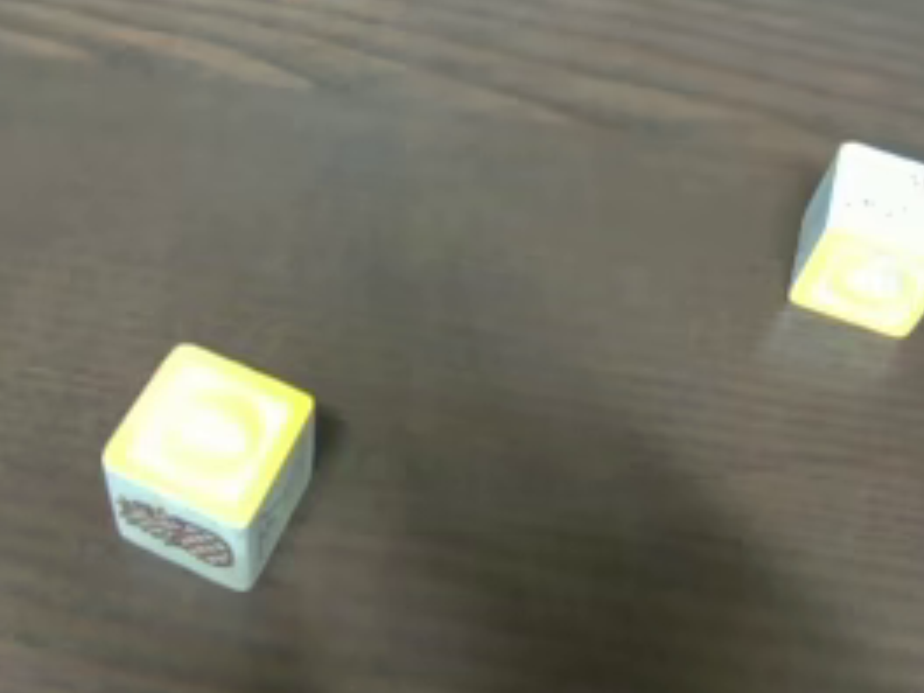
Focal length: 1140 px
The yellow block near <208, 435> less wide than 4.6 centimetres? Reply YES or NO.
YES
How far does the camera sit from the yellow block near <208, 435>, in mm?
207 millimetres
